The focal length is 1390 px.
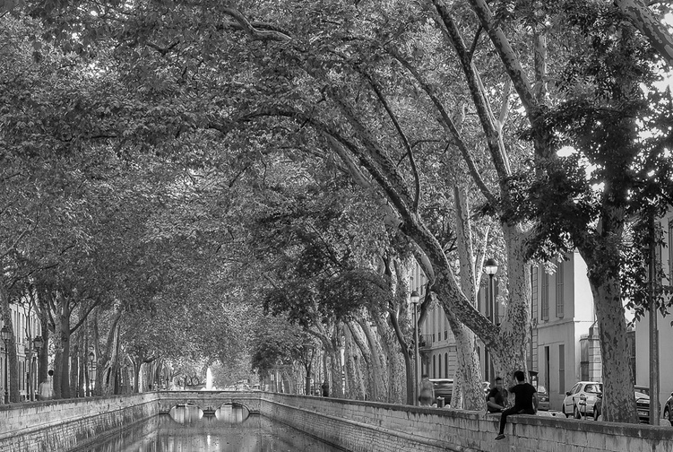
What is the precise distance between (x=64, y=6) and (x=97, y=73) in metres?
14.4

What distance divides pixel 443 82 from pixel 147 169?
10.8 meters

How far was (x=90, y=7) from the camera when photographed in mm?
22135

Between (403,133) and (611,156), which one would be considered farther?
(403,133)

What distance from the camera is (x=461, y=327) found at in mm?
30663

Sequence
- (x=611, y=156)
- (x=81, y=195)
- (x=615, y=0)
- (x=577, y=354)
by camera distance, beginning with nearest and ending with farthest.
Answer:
(x=615, y=0) < (x=611, y=156) < (x=81, y=195) < (x=577, y=354)

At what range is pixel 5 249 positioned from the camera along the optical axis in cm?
4324

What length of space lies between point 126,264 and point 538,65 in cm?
2699

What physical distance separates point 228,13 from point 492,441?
835cm

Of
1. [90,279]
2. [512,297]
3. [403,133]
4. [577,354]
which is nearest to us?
[512,297]

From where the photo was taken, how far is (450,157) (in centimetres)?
3033

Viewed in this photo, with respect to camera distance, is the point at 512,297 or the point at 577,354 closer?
the point at 512,297

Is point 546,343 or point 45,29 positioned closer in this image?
point 45,29

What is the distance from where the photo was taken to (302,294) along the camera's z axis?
42.4 meters

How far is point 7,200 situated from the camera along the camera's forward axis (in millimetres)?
39610

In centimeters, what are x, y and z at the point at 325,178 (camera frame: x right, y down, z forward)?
(-29, -123, 3594)

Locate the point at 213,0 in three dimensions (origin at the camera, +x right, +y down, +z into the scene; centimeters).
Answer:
(-177, -325, 1996)

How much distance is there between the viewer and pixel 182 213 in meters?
45.1

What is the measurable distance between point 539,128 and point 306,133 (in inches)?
363

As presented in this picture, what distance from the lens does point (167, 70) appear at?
27.3m

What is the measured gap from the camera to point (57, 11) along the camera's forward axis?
1872 centimetres

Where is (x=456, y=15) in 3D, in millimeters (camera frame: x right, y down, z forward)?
(2212, -3905, 26214)

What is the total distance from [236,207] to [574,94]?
2146 cm
